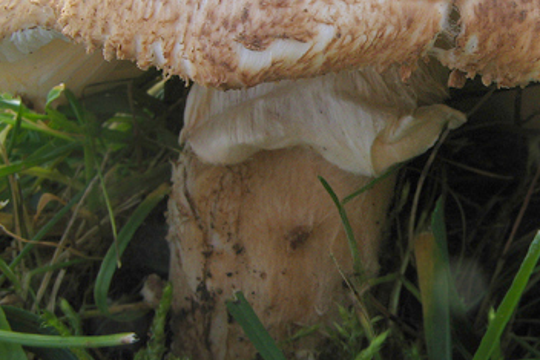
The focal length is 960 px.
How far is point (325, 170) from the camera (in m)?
0.16
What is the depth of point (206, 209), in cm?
16.5
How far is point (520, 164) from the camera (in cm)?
20.3
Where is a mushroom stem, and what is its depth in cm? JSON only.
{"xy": [289, 202], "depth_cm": 16.2}
